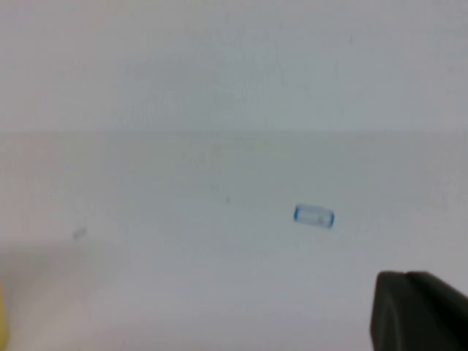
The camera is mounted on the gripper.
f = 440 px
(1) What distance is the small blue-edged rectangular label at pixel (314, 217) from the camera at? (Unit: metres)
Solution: 0.449 metres.
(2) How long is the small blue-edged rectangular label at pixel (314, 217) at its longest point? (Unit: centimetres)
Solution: 4.1 centimetres.
